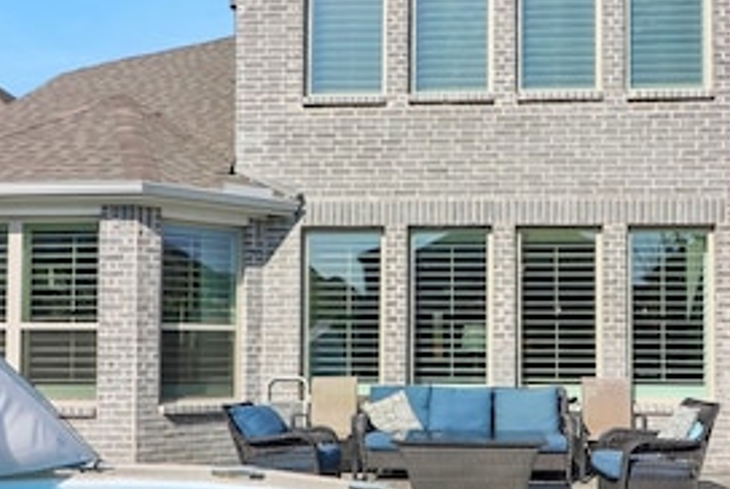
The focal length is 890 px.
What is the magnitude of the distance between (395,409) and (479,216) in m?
3.08

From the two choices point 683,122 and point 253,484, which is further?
point 683,122

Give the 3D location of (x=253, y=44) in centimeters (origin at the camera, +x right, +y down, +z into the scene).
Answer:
(-157, -288, 1340)

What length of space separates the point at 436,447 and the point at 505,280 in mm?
3585

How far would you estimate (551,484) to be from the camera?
10790mm

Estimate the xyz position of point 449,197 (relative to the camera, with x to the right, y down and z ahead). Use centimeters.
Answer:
(121, -65, 1257)

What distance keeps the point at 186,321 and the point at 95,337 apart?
119cm

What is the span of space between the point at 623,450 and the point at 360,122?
634cm

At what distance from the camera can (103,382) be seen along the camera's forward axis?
39.7ft

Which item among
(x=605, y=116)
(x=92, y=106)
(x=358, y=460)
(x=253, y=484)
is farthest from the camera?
(x=92, y=106)

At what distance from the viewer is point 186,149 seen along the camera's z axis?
14.0m

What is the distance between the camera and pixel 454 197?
12563 mm

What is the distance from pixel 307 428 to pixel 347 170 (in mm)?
3833

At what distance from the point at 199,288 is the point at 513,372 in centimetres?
455

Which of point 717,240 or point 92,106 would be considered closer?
point 717,240

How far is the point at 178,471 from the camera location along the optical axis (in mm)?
9291

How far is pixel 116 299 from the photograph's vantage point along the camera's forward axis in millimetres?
12105

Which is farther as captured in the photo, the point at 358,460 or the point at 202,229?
the point at 202,229

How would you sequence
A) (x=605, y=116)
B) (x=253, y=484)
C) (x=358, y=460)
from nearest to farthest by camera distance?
1. (x=253, y=484)
2. (x=358, y=460)
3. (x=605, y=116)

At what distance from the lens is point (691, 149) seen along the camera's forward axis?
12067 mm

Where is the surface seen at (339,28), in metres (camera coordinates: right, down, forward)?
(-0.33, -3.12, 13.29)

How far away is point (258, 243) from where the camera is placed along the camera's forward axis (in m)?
13.0

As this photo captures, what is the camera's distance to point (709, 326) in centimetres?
1176
